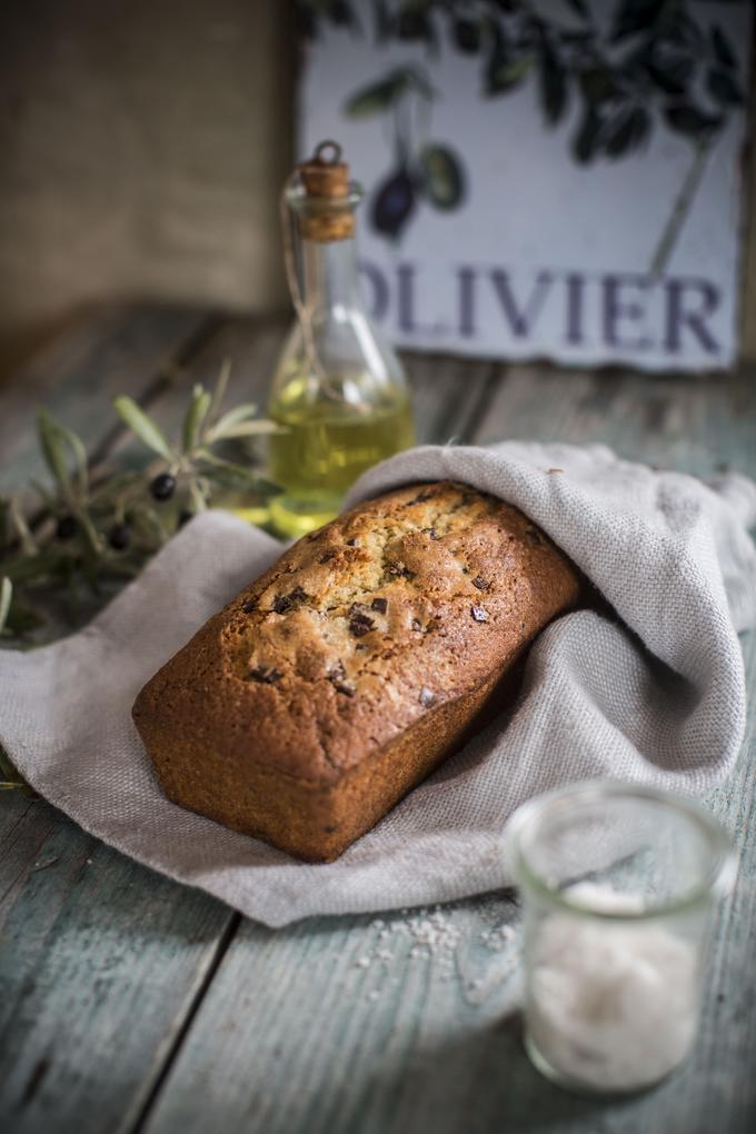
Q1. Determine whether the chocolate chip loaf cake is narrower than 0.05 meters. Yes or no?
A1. no

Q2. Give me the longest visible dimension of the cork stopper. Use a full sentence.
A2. In the real world, the longest dimension of the cork stopper is about 0.041 meters.

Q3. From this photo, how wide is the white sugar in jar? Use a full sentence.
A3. Edge to edge, the white sugar in jar spans 0.055 meters.

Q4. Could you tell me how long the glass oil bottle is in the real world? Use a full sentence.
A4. At full length, the glass oil bottle measures close to 0.160 meters.

